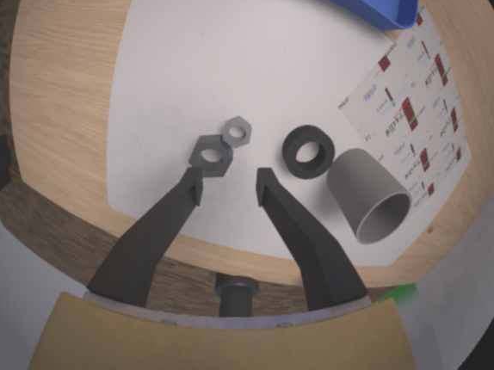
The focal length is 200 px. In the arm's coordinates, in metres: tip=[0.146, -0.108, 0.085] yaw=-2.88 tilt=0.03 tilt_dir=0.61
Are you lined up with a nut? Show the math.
Nut: pixel (237, 139)
Going straight down, the gripper lands at: (231, 145)
Offset right in the image ~ 0.006 m
Offset up in the image ~ 0.004 m
Image right, in the arm's axes = (cos(yaw), sin(yaw)) = (cos(-2.88), sin(-2.88)) = (-0.966, -0.259)
Image up, in the arm's axes = (-sin(yaw), cos(yaw)) = (0.259, -0.966)
Move = offset right * image right + offset up * image up = 0.006 * (-0.966, -0.259) + 0.004 * (0.259, -0.966) = (-0.005, -0.005) m
Goal = tip + move = (0.146, -0.108) + (-0.005, -0.005) = (0.141, -0.113) m
Length of the move = sqrt((-0.005)**2 + (-0.005)**2) = 0.007 m
Lined up (within 0.02 m)? 0.007 < 0.02, so yes
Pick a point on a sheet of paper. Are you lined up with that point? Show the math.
Sheet of paper: pixel (409, 111)
Going straight down, the gripper lands at: (231, 145)
Offset right in the image ~ 0.226 m
Offset up in the image ~ 0.052 m
Image right, in the arm's axes = (cos(yaw), sin(yaw)) = (cos(-2.88), sin(-2.88)) = (-0.966, -0.259)
Image up, in the arm's axes = (-sin(yaw), cos(yaw)) = (0.259, -0.966)
Move = offset right * image right + offset up * image up = 0.226 * (-0.966, -0.259) + 0.052 * (0.259, -0.966) = (-0.205, -0.109) m
Goal = tip + move = (0.146, -0.108) + (-0.205, -0.109) = (-0.059, -0.217) m
Length of the move = sqrt((-0.205)**2 + (-0.109)**2) = 0.232 m
Lined up (within 0.02 m)? 0.232 >= 0.02, so no
